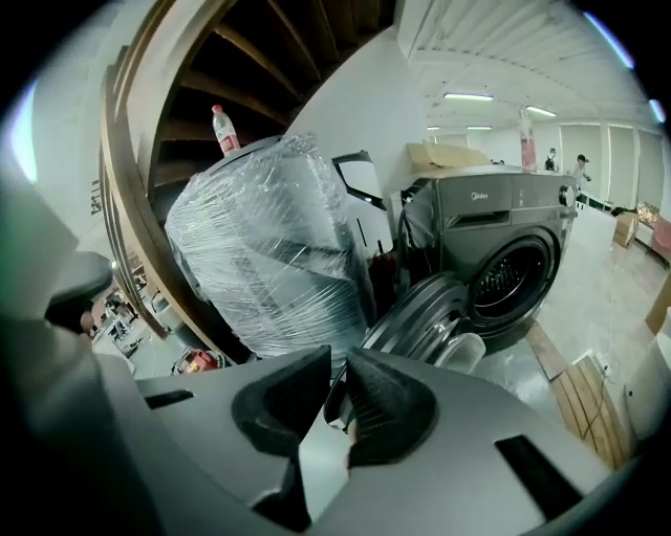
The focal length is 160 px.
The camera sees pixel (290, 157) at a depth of 0.35 metres.
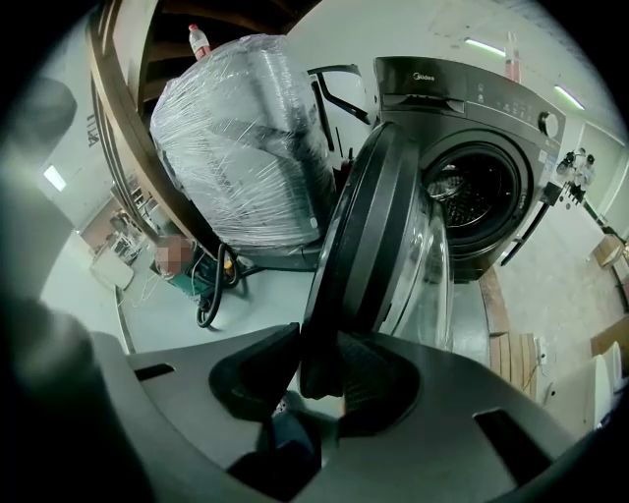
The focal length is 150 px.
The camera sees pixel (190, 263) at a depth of 0.72 metres.
